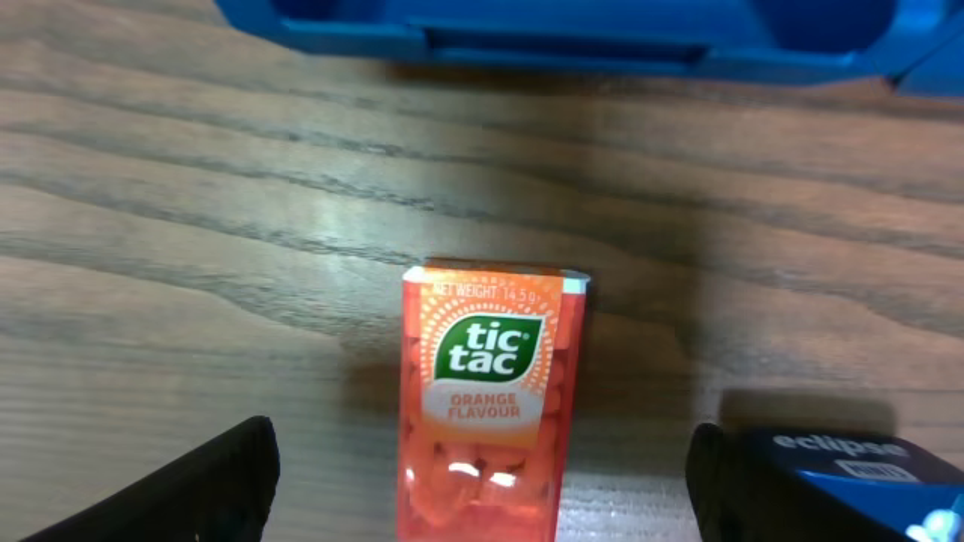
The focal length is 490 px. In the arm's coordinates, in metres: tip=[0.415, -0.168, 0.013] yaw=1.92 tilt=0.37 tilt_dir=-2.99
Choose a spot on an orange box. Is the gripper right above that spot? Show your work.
Orange box: at (494, 362)
Spot straight below the gripper: (472, 441)
Gap right in the image ≈ 0.005 m
Gap up in the image ≈ 0.017 m
Image right, in the arm's axes = (cos(yaw), sin(yaw)) = (cos(1.92), sin(1.92)) = (-0.342, 0.940)
Image up, in the arm's axes = (-sin(yaw), cos(yaw)) = (-0.940, -0.342)
Move = gap right × image right + gap up × image up = 0.005 × (-0.342, 0.940) + 0.017 × (-0.940, -0.342) = (-0.018, -0.001) m
New position = tip + move = (0.415, -0.168) + (-0.018, -0.001) = (0.397, -0.169) m
Length of the move = √((-0.018)² + (-0.001)²) = 0.018 m
Lined up (within 0.02 m)? 0.018 < 0.02, so yes
